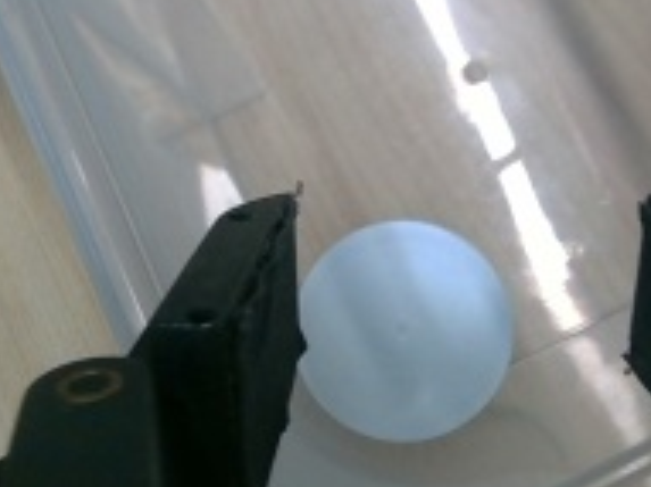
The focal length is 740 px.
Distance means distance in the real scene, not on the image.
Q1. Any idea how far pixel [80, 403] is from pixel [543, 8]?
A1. 16.4 centimeters

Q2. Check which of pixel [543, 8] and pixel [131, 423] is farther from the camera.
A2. Pixel [543, 8]

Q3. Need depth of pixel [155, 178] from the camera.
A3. 19.8 centimeters

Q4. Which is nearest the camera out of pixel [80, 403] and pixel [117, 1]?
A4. Pixel [80, 403]

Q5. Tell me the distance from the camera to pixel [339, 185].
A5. 19.3 centimeters

